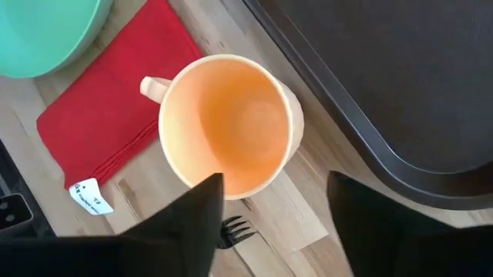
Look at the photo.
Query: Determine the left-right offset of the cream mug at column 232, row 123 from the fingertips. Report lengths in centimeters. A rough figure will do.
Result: left: 3
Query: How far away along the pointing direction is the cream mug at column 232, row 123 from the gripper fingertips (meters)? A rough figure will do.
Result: 0.13
